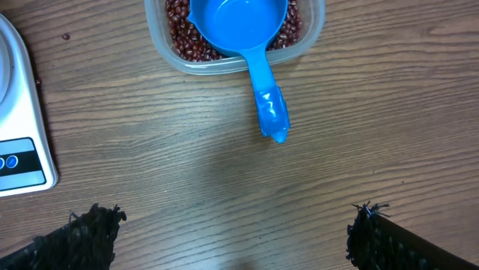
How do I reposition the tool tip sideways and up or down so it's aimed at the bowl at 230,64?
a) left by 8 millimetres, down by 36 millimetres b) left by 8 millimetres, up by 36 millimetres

b

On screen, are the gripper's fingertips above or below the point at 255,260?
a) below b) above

b

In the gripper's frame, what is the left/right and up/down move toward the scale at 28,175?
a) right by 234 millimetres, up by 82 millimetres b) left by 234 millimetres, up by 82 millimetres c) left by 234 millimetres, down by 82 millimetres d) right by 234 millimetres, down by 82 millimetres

c

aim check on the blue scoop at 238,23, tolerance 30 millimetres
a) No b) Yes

a

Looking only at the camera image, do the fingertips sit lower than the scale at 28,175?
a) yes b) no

a

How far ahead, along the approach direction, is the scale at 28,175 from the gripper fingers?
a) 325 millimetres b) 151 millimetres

b

